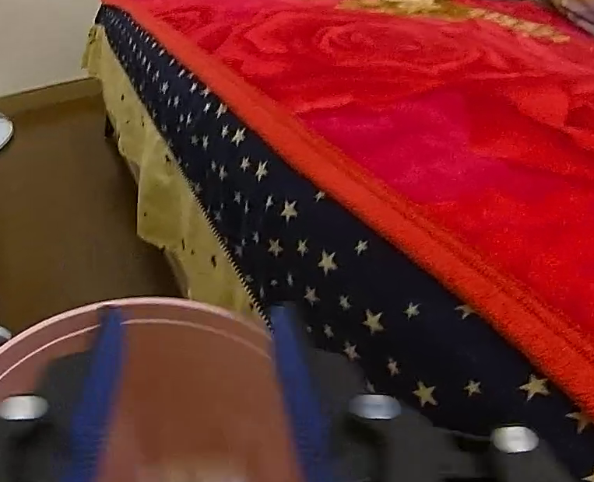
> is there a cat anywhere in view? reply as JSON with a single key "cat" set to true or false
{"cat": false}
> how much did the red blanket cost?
I can't tell the blanket's price from a photo.
> which one closer to camera, the point at (x=401, y=153) or the round pink bin @ (x=10, y=370)?
point at (x=401, y=153)
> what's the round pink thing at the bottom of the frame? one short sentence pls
It looks like an open plastic bin or tub.
